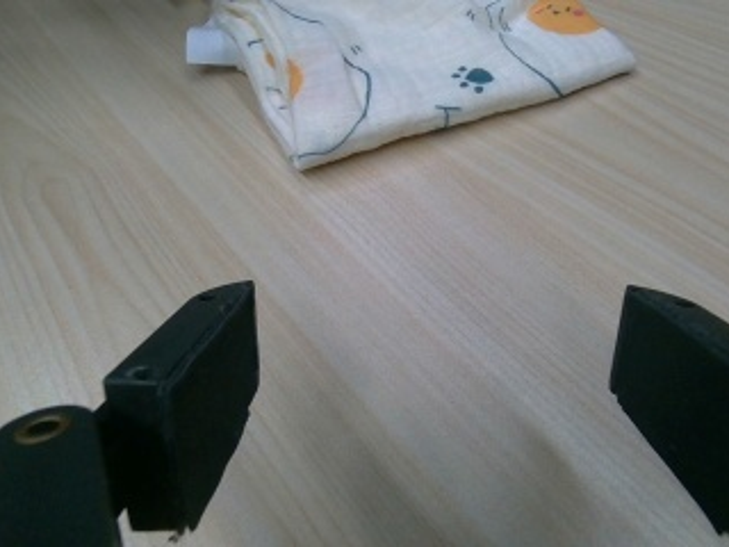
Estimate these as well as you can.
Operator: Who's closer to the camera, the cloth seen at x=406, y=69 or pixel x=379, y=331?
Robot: pixel x=379, y=331
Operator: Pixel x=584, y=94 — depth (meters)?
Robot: 0.193 meters
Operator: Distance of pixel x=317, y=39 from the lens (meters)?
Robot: 0.191 meters
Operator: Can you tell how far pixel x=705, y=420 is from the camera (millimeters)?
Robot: 67 millimeters
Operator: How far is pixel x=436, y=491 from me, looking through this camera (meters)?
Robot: 0.117 meters
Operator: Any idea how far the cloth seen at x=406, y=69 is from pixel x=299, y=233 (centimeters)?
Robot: 7.9 centimeters
